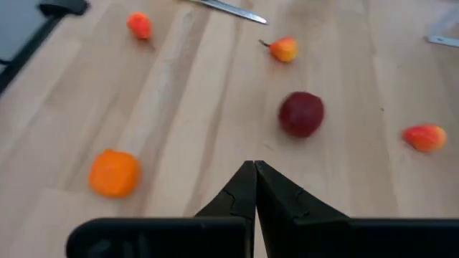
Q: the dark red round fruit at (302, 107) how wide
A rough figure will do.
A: 4 cm
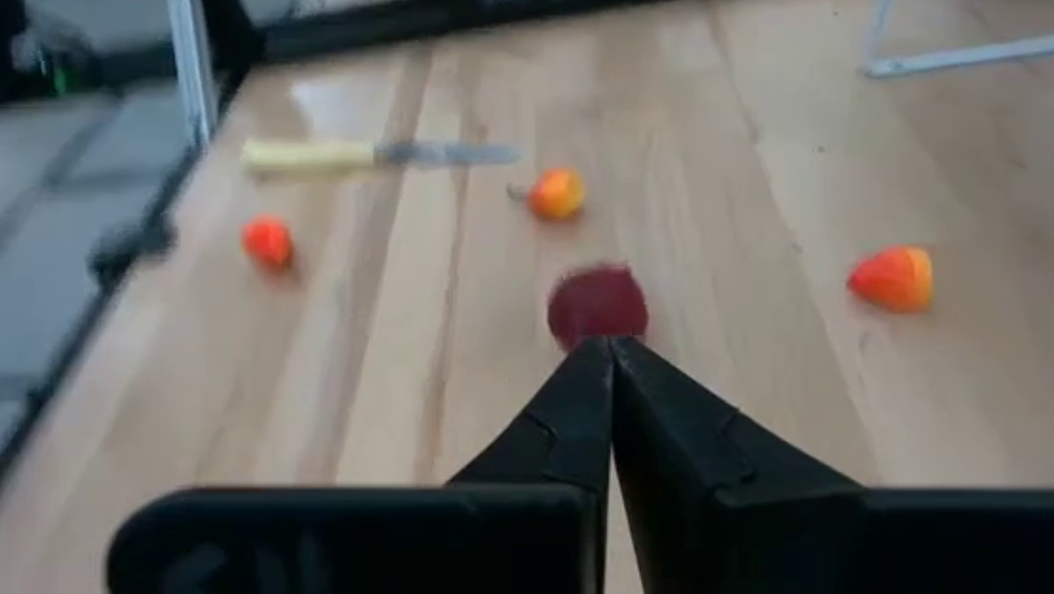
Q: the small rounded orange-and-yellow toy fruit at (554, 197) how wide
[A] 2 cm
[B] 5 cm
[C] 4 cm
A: C
